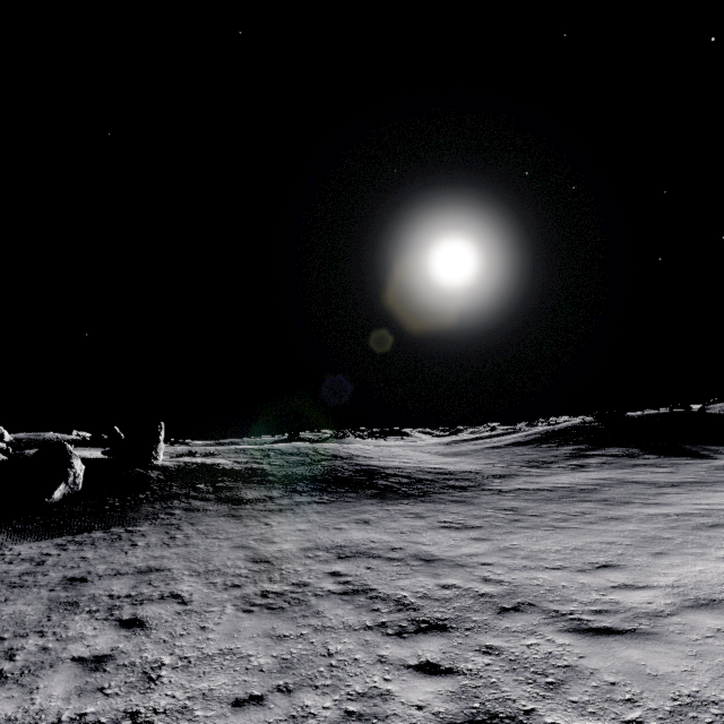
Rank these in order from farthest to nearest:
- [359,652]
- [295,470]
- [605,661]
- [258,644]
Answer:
[295,470] > [258,644] > [359,652] > [605,661]

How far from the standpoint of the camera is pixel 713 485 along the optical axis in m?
13.6

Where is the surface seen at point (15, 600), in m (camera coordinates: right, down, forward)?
(-8.12, 5.58, 8.48)

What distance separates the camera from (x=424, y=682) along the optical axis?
176 inches

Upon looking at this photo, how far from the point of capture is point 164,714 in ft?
14.4

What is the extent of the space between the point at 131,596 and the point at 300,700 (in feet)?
19.1

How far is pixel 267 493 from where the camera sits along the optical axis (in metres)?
18.1

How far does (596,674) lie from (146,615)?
25.2 ft

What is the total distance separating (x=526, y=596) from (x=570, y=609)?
75 centimetres

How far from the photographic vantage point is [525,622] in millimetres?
5621

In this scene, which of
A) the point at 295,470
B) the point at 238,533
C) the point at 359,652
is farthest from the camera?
the point at 295,470

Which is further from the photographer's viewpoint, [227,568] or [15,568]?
[15,568]

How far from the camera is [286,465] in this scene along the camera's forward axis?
2442 cm

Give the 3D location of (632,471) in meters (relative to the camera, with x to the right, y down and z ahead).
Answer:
(13.19, 5.32, 17.62)

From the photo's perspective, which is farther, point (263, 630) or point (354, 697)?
point (263, 630)

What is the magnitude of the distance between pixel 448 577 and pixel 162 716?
17.6 feet

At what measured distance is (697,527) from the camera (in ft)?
29.2

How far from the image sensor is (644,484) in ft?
48.4

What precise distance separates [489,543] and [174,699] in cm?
761

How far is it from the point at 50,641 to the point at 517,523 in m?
11.3

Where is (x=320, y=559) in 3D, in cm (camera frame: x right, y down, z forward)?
(-108, 517, 948)

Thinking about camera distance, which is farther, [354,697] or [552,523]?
[552,523]

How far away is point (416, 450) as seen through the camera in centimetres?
3397
